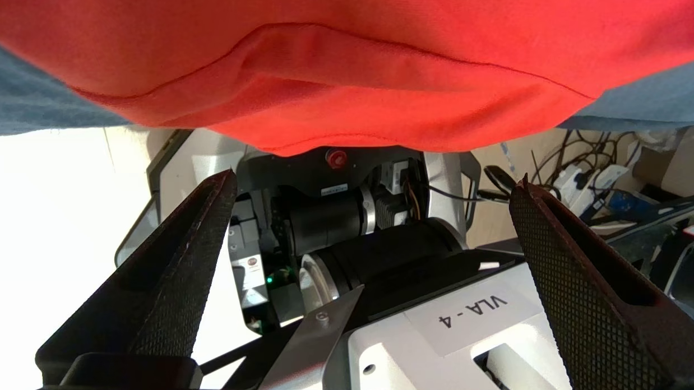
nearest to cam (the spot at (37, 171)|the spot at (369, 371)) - The spot at (369, 371).
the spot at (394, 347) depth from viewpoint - 10.3 in.
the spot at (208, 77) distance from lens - 4.6 in.
